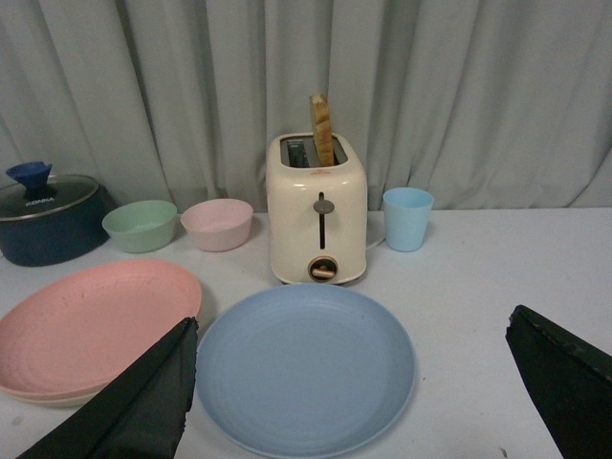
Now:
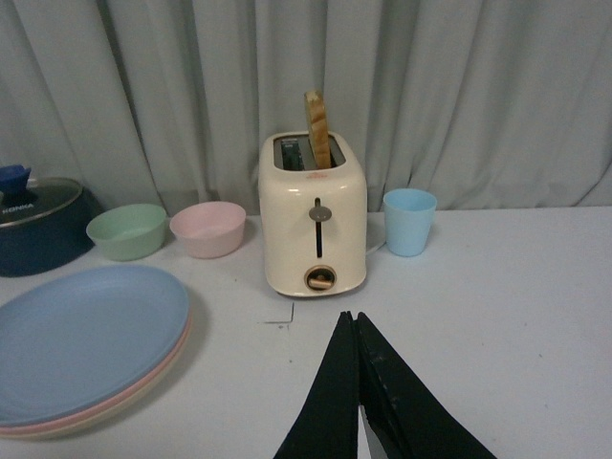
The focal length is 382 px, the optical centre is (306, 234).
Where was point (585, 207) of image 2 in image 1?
[577, 208]
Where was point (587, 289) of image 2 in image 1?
[575, 283]
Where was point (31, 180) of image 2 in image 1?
[51, 176]
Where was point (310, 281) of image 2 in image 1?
[313, 271]
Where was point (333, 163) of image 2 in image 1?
[336, 162]
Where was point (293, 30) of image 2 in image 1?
[299, 37]
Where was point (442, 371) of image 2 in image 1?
[435, 354]
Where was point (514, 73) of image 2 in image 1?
[508, 79]
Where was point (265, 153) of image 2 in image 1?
[272, 152]
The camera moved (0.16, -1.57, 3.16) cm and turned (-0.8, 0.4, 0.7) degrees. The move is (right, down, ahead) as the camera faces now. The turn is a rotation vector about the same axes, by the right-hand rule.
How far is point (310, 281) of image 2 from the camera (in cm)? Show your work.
Same point in image 1: (313, 271)
Lens distortion: small
Corrected for the turn = (313, 271) rotated by (0.8, -0.4, -0.7) degrees = (311, 266)
Parallax in y = 266 - 281 = -15 px
Pixels from centre = 266 - 234 = 32 px
Depth = (focal length * move down - pixels from centre * move ahead) / parallax = (382 * (-1.57) - 32 * 3.16) / (-15) = (-599.74 - 101.12) / (-15) = -700.86 / (-15) = 46.7 cm
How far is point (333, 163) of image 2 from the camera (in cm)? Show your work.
Same point in image 1: (336, 162)
Lens distortion: small
Corrected for the turn = (336, 162) rotated by (0.8, -0.4, -0.7) degrees = (332, 156)
Parallax in y = 156 - 163 = -7 px, too small to triangulate
Depth ≈ 49.8 cm
